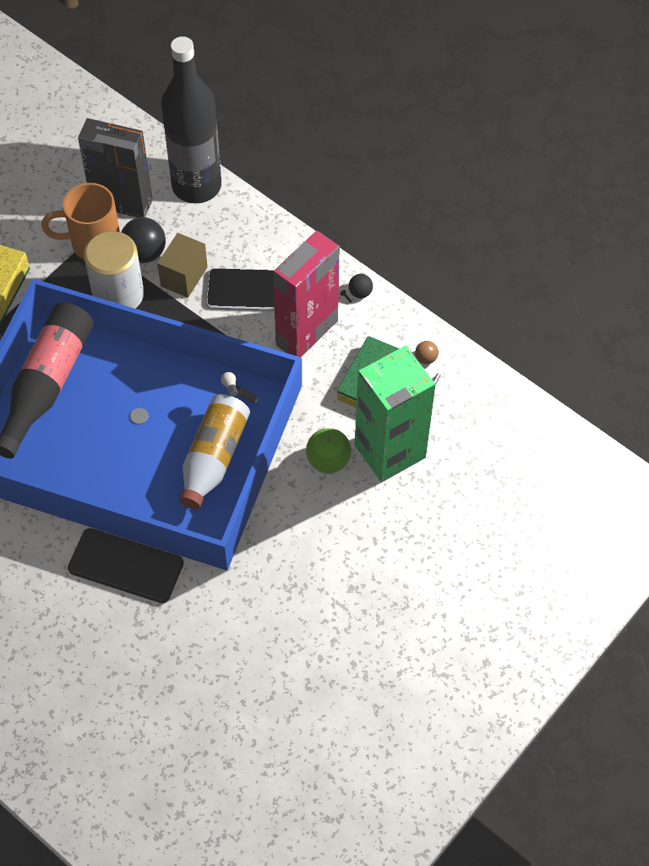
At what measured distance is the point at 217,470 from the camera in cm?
211.1

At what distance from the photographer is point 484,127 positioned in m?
3.299

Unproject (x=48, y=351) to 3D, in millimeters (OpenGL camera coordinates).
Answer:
(-373, 110, -2142)

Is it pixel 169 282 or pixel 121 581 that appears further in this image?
pixel 169 282

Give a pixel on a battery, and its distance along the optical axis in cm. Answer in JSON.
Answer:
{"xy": [247, 394], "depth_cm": 220.8}

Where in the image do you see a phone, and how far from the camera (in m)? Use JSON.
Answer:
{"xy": [126, 565], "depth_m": 2.089}

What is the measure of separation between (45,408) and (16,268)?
0.852ft

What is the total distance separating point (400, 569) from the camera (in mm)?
2098

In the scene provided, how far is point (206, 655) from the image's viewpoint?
2038 millimetres

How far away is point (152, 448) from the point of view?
2.178 meters

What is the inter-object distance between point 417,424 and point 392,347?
0.646ft

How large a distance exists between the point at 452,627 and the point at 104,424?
557 mm

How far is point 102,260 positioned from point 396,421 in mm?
489

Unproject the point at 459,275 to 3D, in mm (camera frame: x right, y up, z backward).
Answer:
(265, 310, -3119)

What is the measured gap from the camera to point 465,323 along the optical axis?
3.065m

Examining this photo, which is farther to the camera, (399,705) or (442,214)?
(442,214)

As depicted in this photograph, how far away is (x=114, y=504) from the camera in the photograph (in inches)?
84.12

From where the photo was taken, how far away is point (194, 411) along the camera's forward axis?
7.240 ft

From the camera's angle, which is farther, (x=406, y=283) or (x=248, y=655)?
(x=406, y=283)
